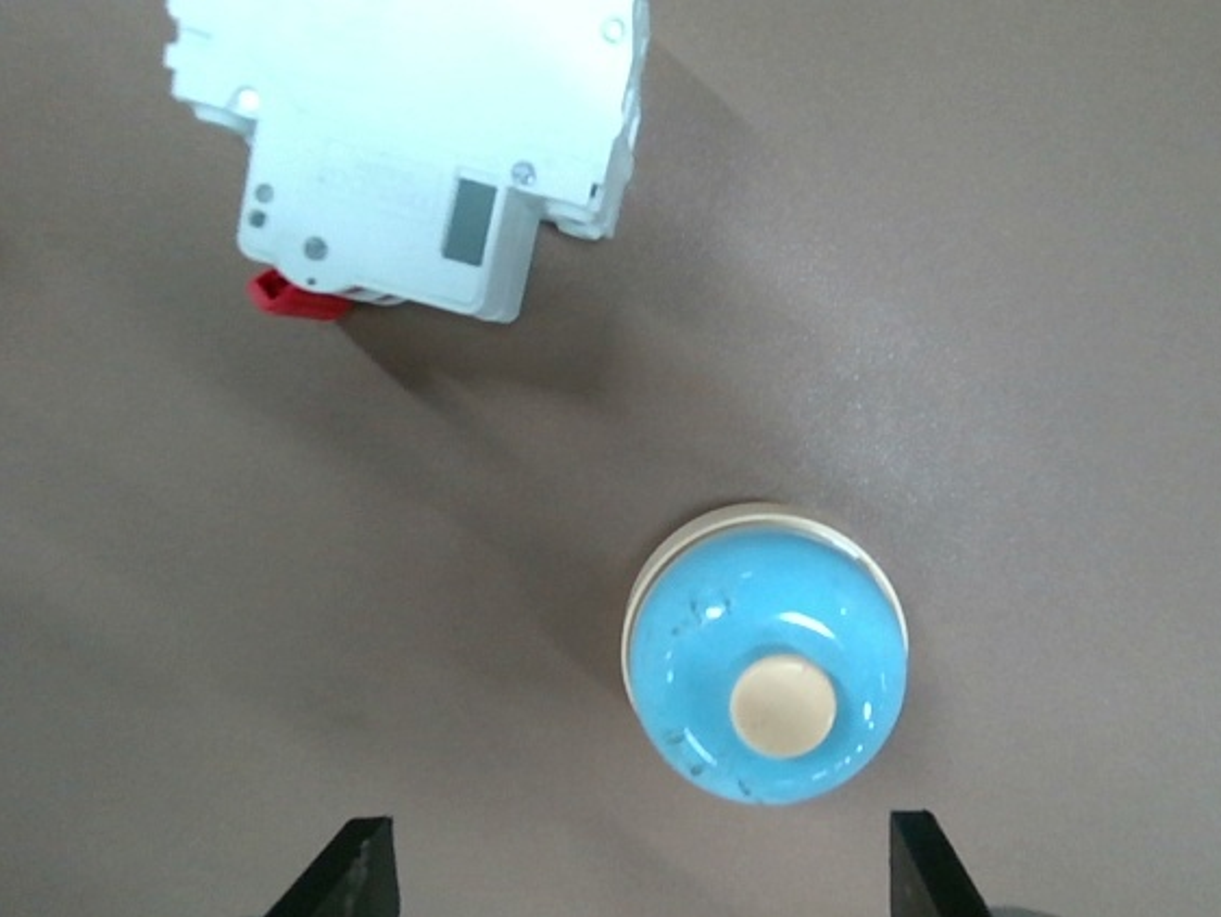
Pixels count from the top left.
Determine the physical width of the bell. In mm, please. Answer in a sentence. The estimated width of the bell is 60 millimetres.
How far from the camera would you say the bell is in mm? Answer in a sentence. Measured from the camera, the bell is 160 millimetres away.
